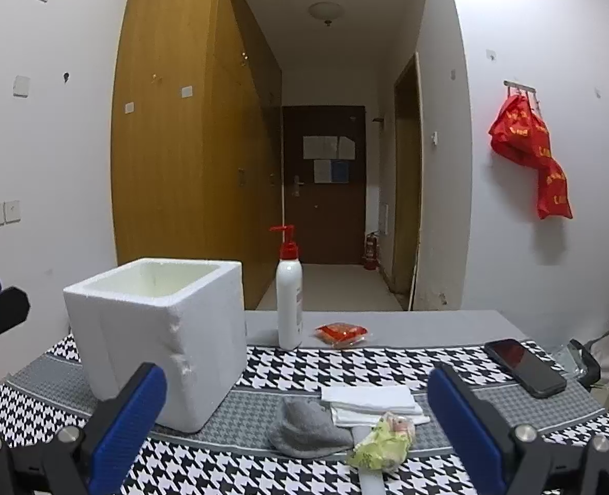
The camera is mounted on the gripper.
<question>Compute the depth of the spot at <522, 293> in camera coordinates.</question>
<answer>~1.342m</answer>
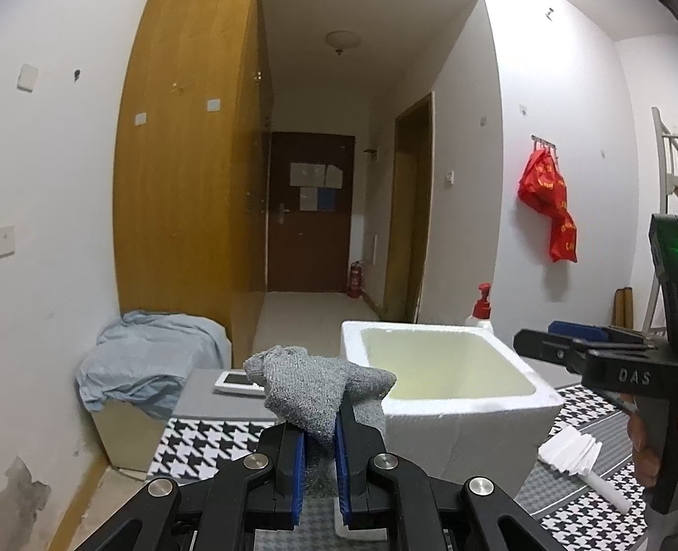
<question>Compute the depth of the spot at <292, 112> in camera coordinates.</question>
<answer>~3.553m</answer>
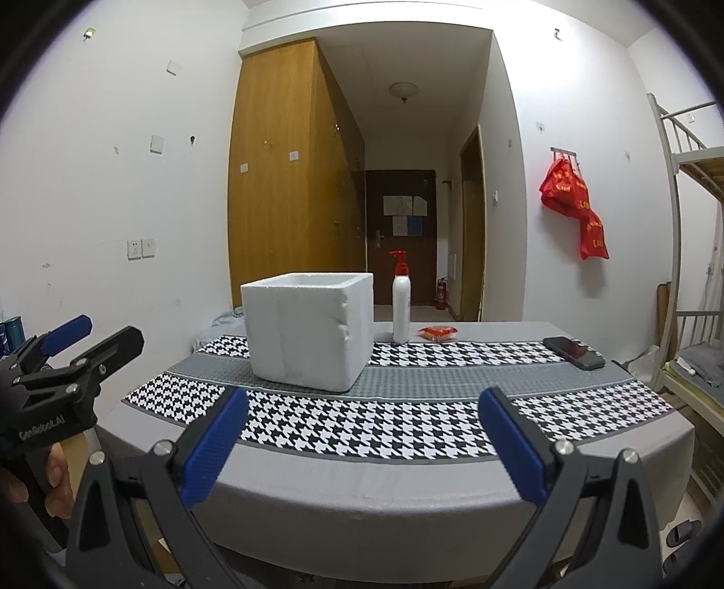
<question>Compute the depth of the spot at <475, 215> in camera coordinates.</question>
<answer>~2.717m</answer>
